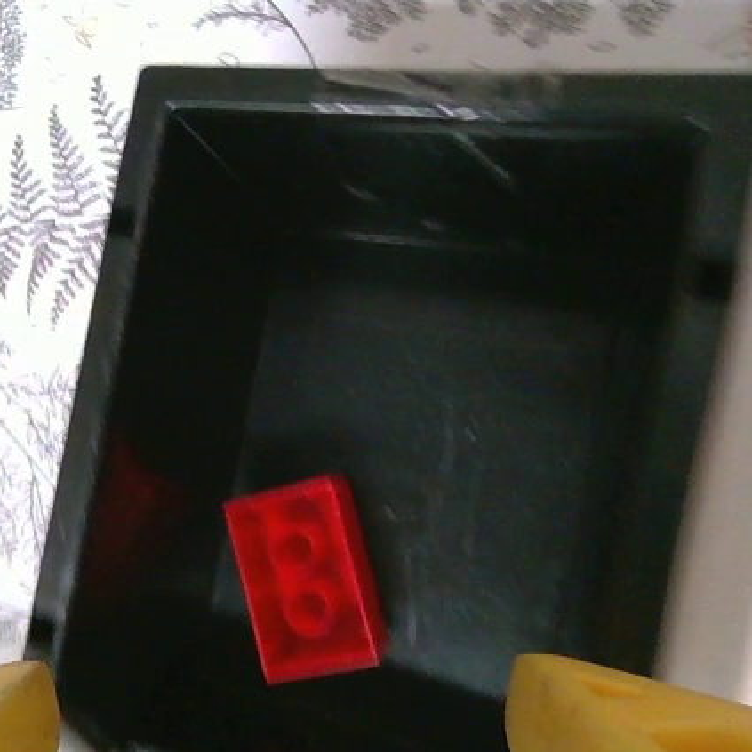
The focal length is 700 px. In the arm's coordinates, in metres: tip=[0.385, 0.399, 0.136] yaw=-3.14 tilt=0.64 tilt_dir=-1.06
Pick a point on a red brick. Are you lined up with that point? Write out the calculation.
Red brick: at (304, 576)
Spot straight below the gripper: (412, 591)
Offset right in the image ~ -0.026 m
Offset up in the image ~ 0.006 m
Image right, in the arm's axes = (cos(yaw), sin(yaw)) = (cos(-3.14), sin(-3.14)) = (-1.000, -0.002)
Image up, in the arm's axes = (-sin(yaw), cos(yaw)) = (0.002, -1.000)
Move = offset right * image right + offset up * image up = -0.026 * (-1.000, -0.002) + 0.006 * (0.002, -1.000) = (0.026, -0.006) m
Goal = tip + move = (0.385, 0.399) + (0.026, -0.006) = (0.411, 0.393) m
Length of the move = sqrt(0.026**2 + (-0.006)**2) = 0.027 m
Lined up (within 0.02 m)? 0.027 >= 0.02, so no
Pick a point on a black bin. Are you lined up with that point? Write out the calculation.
Black bin: at (146, 356)
Spot straight below the gripper: (412, 591)
Offset right in the image ~ -0.046 m
Offset up in the image ~ 0.058 m
Image right, in the arm's axes = (cos(yaw), sin(yaw)) = (cos(-3.14), sin(-3.14)) = (-1.000, -0.002)
Image up, in the arm's axes = (-sin(yaw), cos(yaw)) = (0.002, -1.000)
Move = offset right * image right + offset up * image up = -0.046 * (-1.000, -0.002) + 0.058 * (0.002, -1.000) = (0.046, -0.058) m
Goal = tip + move = (0.385, 0.399) + (0.046, -0.058) = (0.431, 0.341) m
Length of the move = sqrt(0.046**2 + (-0.058)**2) = 0.074 m
Lined up (within 0.02 m)? 0.074 >= 0.02, so no
